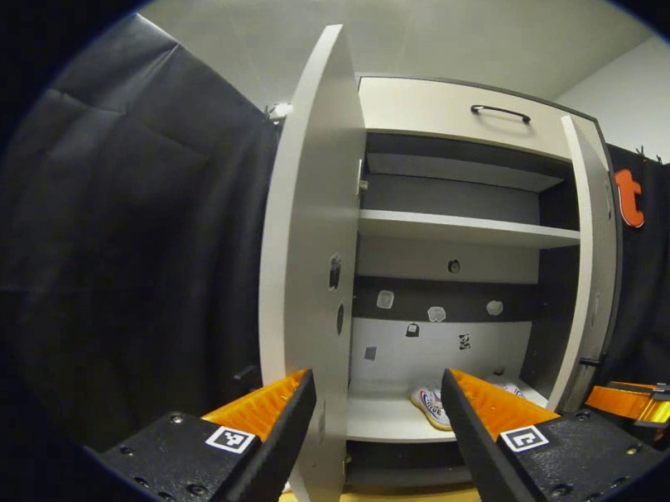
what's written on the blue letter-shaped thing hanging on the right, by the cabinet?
It's red-orange, not blue, and looks like a "t".
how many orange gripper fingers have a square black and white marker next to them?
There are two.
Is pixel (260, 436) nearer to the camera than the open shoe cabinet at (461, 228), or the other way round? Return JSON.
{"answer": "pixel (260, 436)"}
closer one? the white shoe at (429, 403) / pixel (544, 275)
Return JSON.
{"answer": "white shoe at (429, 403)"}
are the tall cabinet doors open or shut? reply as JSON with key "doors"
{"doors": "open"}
Find which of pixel (324, 93) and pixel (332, 267) lies farther from the camera. Return JSON.
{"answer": "pixel (332, 267)"}
